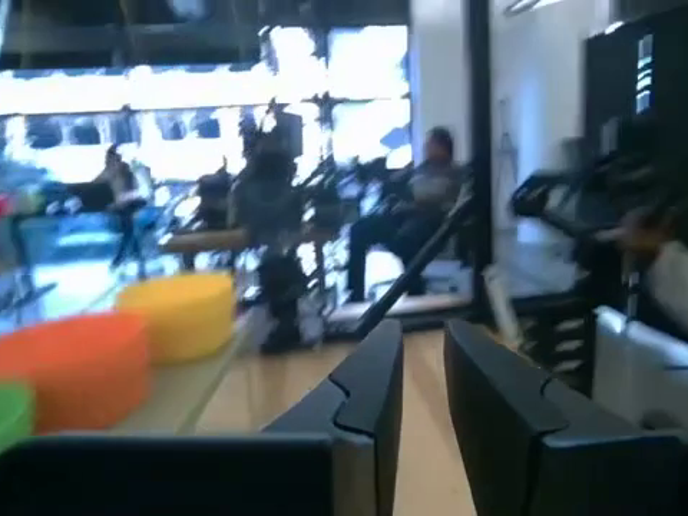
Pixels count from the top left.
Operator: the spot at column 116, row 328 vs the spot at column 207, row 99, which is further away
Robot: spot at column 207, row 99
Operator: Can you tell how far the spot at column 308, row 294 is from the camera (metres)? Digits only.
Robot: 0.81
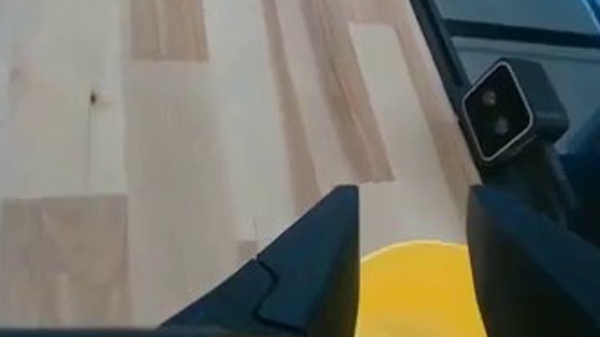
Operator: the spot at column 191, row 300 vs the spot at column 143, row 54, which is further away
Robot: spot at column 143, row 54
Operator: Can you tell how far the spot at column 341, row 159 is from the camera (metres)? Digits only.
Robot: 0.30
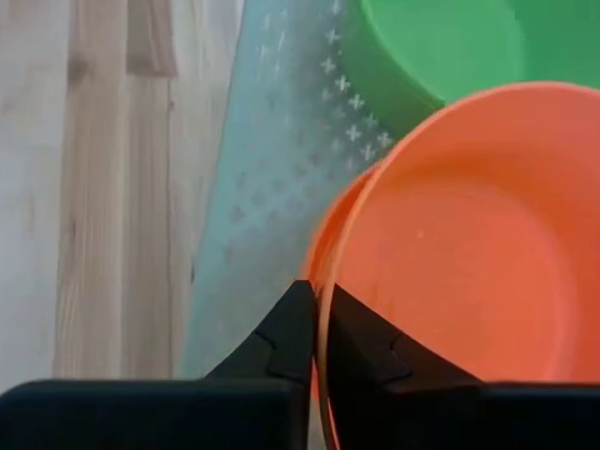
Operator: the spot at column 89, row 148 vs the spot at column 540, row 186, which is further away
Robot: spot at column 89, row 148
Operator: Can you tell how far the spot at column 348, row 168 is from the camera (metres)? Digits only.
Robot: 0.19
